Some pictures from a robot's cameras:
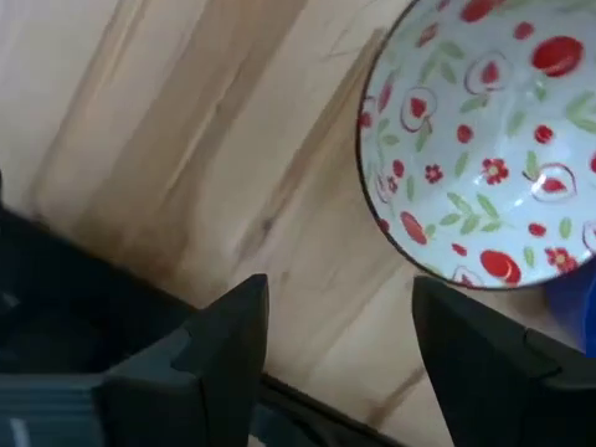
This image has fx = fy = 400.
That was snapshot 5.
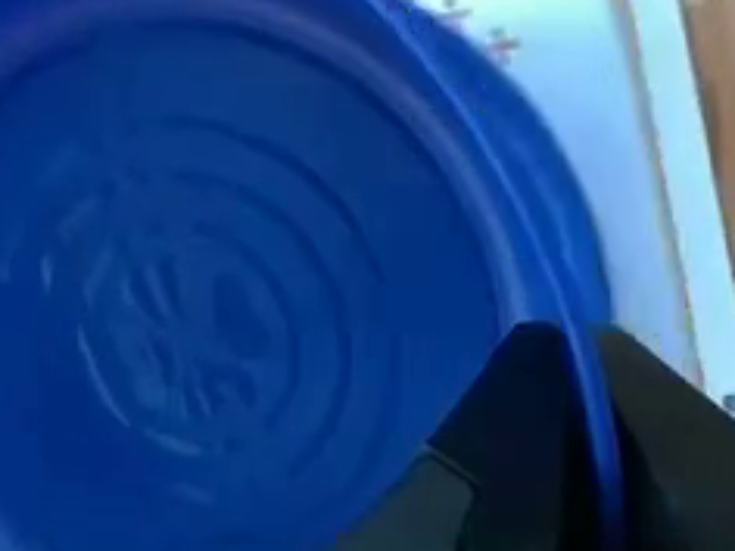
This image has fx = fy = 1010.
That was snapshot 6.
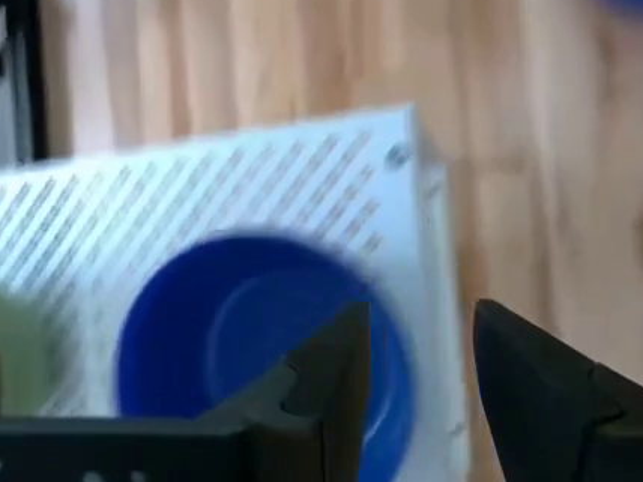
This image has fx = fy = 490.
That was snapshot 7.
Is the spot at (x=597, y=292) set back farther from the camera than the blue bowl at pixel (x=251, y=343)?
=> Yep
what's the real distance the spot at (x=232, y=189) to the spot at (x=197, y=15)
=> 246 millimeters
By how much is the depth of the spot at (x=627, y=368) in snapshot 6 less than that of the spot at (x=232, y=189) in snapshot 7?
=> 170 millimeters
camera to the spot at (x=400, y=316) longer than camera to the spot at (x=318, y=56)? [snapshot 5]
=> Yep
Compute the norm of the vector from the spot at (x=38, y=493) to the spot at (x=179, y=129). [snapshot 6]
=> 61 millimeters
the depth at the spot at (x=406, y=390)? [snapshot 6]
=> 146 millimeters
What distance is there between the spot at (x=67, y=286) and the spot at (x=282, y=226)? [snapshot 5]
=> 111 millimeters
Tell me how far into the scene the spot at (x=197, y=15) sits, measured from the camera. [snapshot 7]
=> 433 millimeters
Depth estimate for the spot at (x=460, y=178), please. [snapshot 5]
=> 192 millimeters
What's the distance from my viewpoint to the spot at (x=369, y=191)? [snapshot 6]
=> 141 millimeters
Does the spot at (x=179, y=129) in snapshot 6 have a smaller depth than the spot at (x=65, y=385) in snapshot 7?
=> Yep
